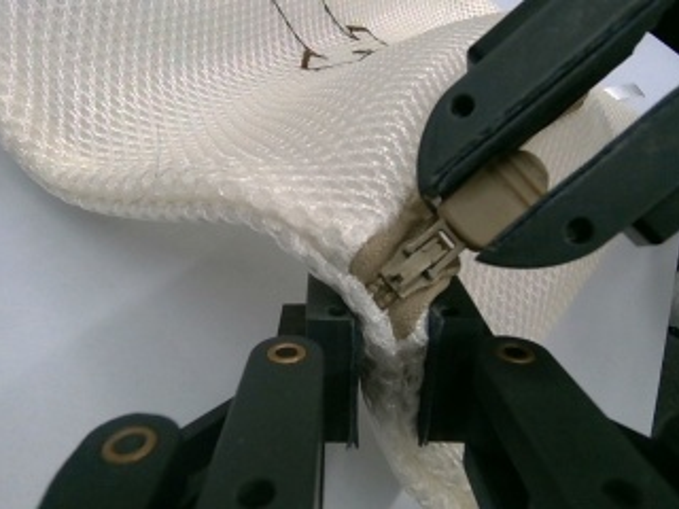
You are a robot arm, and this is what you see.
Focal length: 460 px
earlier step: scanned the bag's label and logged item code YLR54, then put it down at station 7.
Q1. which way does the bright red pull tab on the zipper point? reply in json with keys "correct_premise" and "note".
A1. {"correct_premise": false, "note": "the pull tab isn't bright red, it's tan or beige."}

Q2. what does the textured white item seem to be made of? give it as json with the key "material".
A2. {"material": "woven mesh fabric"}

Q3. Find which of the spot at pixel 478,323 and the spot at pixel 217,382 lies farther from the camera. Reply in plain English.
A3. The spot at pixel 217,382 lies farther out.

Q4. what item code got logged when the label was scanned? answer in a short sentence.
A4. the logged item code was YLR54.

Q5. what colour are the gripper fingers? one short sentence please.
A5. the gripper fingers are black.

